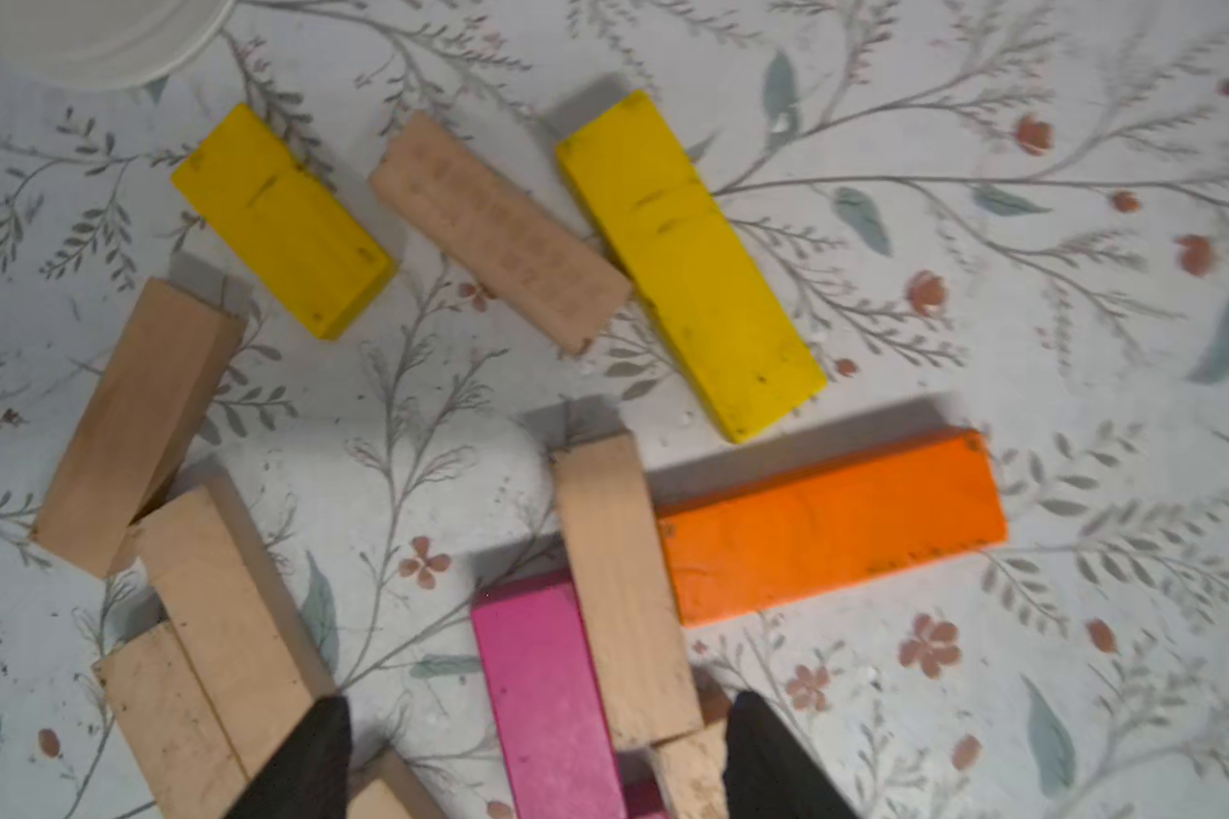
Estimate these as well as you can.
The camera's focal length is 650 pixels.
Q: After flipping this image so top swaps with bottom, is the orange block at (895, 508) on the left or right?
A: right
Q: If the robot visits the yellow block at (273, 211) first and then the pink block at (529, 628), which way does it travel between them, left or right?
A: right
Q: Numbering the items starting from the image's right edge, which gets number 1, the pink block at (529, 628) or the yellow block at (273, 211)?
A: the pink block
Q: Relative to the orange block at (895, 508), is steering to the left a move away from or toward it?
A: away from
